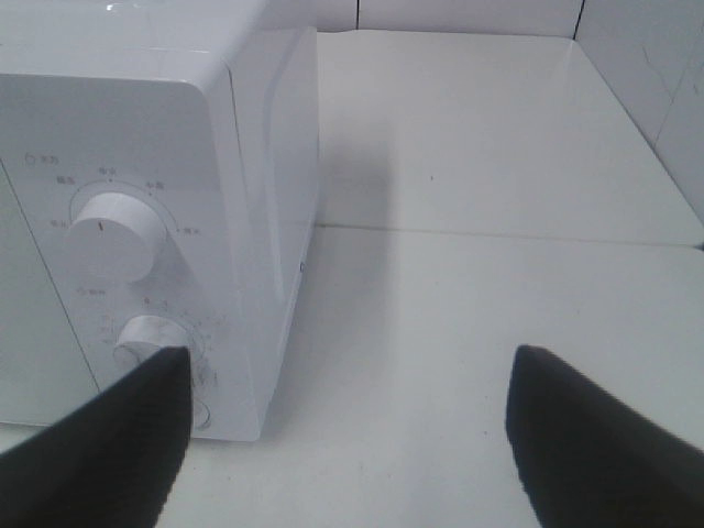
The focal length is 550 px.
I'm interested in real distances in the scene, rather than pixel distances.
The distance of the spot at pixel (551, 310) from the spot at pixel (360, 314) is about 6 inches.
The estimated distance from the spot at pixel (112, 491) to the spot at pixel (540, 380) is 3 inches.
Measured in 3D, the distance from the spot at pixel (568, 420) to the spot at pixel (638, 277) is 19 inches.
Given the spot at pixel (360, 314) and the spot at pixel (540, 380), the farther one from the lens is the spot at pixel (360, 314).
